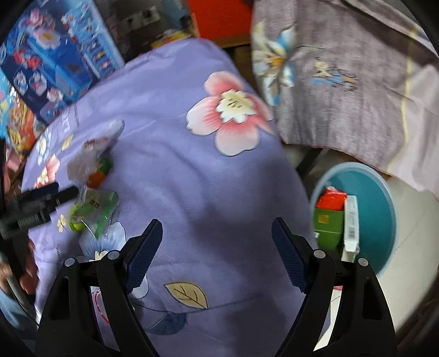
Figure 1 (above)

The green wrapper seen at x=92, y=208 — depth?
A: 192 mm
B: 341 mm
A
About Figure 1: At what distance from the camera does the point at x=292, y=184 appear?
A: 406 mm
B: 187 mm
B
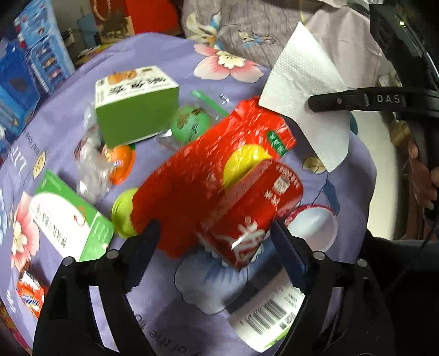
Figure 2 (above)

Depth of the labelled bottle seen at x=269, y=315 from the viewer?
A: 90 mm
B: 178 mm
A
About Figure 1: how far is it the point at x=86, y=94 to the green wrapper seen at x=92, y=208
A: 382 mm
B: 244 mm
A
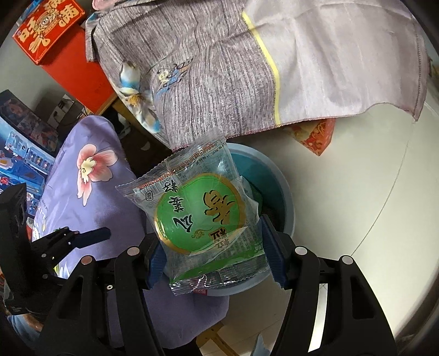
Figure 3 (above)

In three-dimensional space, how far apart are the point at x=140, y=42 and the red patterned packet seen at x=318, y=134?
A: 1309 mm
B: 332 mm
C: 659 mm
C
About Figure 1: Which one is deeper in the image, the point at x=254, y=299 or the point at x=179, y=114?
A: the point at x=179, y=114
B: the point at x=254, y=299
A
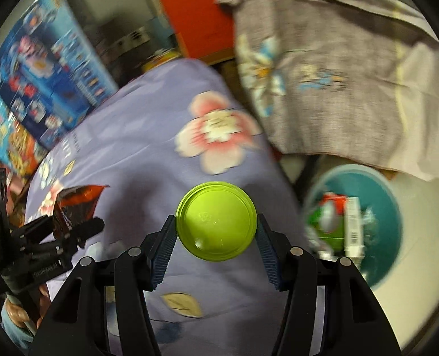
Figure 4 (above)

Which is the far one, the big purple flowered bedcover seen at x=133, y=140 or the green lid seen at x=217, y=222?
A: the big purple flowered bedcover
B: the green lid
A
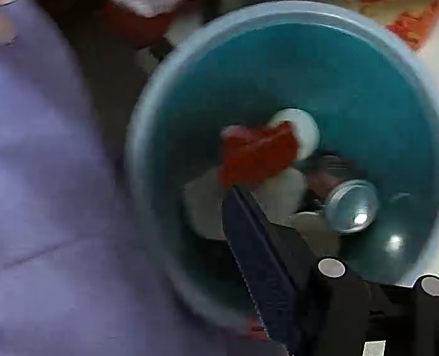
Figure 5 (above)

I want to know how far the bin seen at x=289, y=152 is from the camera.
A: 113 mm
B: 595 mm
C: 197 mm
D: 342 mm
D
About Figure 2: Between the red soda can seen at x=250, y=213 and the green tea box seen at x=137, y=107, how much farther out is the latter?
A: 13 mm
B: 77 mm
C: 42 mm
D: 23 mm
C
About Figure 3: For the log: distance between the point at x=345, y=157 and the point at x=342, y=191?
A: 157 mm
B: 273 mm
A
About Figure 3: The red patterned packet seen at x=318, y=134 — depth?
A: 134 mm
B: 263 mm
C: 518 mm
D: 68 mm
C
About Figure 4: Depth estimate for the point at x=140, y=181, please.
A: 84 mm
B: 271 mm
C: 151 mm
B
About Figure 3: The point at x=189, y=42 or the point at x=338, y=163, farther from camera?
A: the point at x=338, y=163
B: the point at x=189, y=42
A
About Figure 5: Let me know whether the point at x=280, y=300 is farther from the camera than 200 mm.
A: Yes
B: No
B
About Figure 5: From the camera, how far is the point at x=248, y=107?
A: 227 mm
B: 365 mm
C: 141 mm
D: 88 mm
B
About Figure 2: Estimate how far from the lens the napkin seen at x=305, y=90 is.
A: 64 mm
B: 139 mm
B
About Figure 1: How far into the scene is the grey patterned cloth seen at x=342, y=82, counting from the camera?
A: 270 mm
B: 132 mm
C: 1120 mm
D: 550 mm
A
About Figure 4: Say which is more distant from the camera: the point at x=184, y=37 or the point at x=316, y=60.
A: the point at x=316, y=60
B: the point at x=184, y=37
B
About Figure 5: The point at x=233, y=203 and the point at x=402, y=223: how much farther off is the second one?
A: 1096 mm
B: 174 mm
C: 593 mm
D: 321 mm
B
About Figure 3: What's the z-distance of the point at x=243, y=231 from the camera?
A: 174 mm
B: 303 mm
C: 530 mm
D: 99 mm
D
